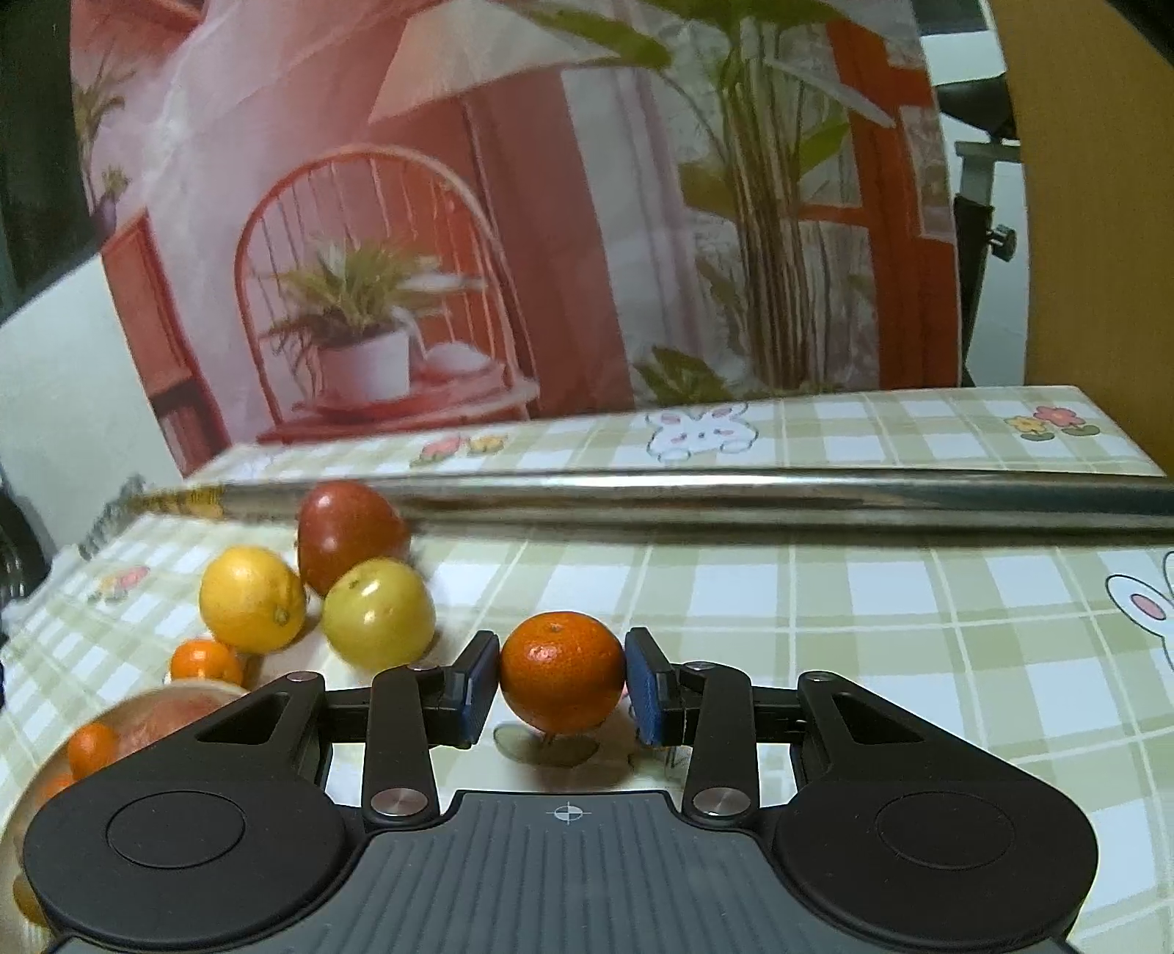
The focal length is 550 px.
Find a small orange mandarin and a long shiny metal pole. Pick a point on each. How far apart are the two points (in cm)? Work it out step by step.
Small orange mandarin: pixel (562, 682), depth ≈ 12.9 cm
Long shiny metal pole: pixel (734, 496), depth ≈ 23.5 cm
Difference in the image plane ≈ 8.9 cm
Depth difference = 23.5 - 12.9 = 10.6 cm
Distance = √(difference in the image plane² + depth difference²) = √(8.9² + 10.6²) = 13.8 cm
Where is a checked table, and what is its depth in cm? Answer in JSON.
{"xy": [880, 624], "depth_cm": 17.7}
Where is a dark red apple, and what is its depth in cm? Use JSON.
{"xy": [348, 533], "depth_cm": 24.1}
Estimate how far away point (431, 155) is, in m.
0.497
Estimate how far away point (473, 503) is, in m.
0.293
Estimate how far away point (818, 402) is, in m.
0.355
